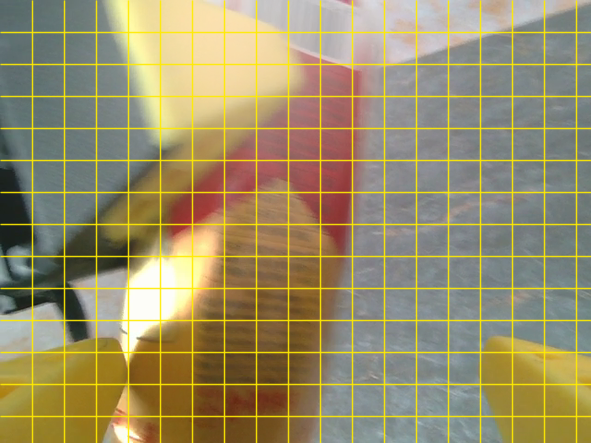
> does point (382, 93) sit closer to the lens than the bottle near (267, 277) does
no
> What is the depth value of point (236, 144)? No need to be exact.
Roughly 0.09 m from the viewpoint.
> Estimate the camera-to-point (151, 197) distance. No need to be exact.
About 0.08 m.
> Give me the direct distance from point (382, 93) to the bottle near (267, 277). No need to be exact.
0.58 m or so.
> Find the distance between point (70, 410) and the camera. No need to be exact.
Maybe 0.07 m.
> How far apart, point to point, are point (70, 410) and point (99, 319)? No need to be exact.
About 0.69 m apart.
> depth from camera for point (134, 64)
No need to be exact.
Somewhere near 0.07 m.
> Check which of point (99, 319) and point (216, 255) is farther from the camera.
Point (99, 319) is further away.
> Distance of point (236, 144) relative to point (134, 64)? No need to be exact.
0.03 m or so.
